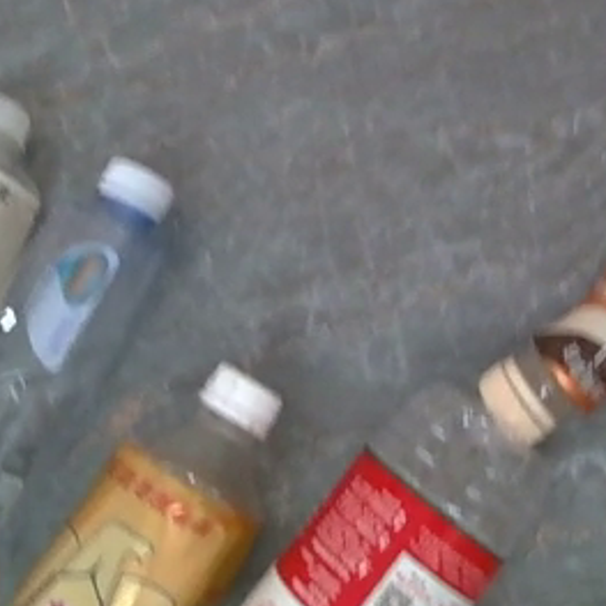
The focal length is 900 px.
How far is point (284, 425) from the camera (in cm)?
39.1
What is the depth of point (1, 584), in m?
0.385
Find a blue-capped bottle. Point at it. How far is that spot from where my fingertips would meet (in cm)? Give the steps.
Where the fingertips would meet: pixel (432, 533), depth ≈ 9.3 cm
Blue-capped bottle: pixel (79, 296), depth ≈ 39.8 cm
Ahead = object depth - fingertip depth = 39.8 - 9.3 = 30.5 cm
Right of the fingertips ≈ -15.5 cm
Down from the fingertips ≈ 0.9 cm
Distance = √(ahead² + right² + down²) = √(30.5² + (-15.5)² + 0.9²) = 34.2 cm
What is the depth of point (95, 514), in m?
0.325
